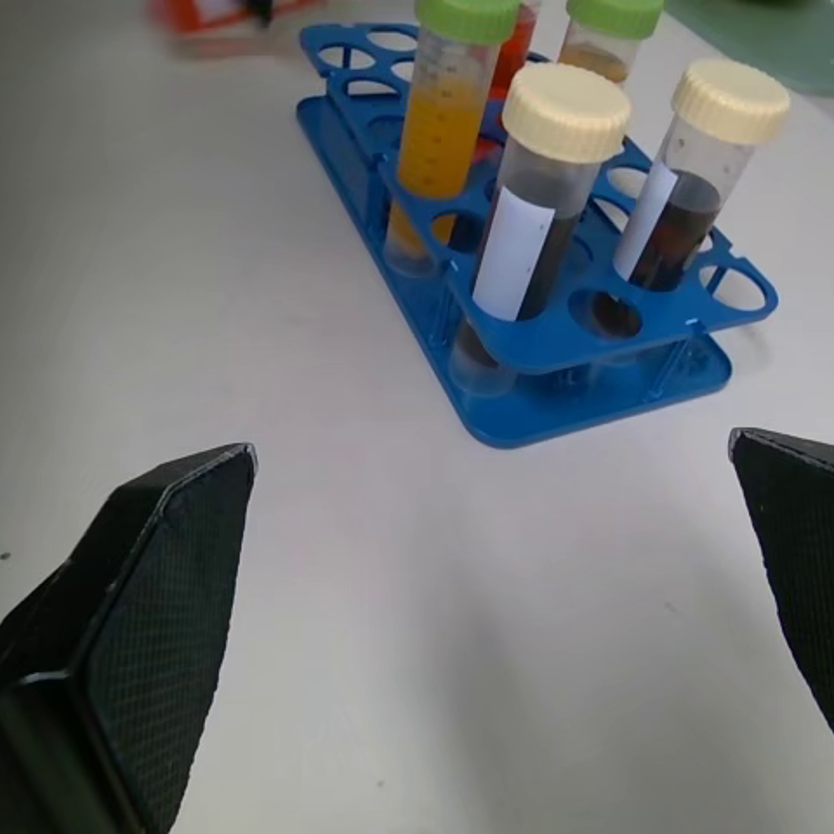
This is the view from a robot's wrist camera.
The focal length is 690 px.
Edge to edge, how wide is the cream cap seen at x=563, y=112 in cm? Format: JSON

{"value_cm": 3.2}

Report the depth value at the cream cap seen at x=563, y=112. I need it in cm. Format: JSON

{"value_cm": 17.9}

